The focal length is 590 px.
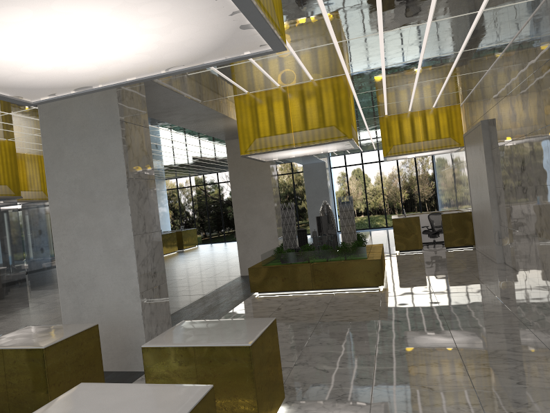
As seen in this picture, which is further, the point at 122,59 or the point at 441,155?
the point at 441,155

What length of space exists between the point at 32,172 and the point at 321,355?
55.5 ft

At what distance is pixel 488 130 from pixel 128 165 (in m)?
14.3

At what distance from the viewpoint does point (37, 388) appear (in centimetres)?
694

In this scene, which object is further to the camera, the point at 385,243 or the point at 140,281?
the point at 385,243

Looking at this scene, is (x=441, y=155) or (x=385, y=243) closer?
(x=385, y=243)

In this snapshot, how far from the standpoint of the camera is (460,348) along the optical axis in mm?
10492

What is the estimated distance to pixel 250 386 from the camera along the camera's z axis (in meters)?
6.47

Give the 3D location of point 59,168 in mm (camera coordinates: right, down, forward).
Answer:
(-3804, -701, 10147)

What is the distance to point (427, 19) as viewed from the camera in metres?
12.9

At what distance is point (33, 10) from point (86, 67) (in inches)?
65.2

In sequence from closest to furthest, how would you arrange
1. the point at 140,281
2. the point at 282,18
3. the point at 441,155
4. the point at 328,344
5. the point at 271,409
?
the point at 282,18 < the point at 271,409 < the point at 140,281 < the point at 328,344 < the point at 441,155

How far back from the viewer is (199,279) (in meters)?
23.6

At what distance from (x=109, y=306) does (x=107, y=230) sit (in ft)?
4.44

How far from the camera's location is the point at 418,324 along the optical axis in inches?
494

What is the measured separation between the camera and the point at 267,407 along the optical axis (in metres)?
6.88

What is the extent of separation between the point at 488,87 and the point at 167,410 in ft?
60.1

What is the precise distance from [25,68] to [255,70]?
989cm

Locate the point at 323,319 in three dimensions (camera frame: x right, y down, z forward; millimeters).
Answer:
(993, 2488, 13622)

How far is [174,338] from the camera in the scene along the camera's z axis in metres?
6.99

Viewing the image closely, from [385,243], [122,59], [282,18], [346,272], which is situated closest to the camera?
[122,59]

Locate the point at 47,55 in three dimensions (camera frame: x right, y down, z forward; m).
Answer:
(-1.95, -1.34, 4.93)

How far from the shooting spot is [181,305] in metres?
17.1
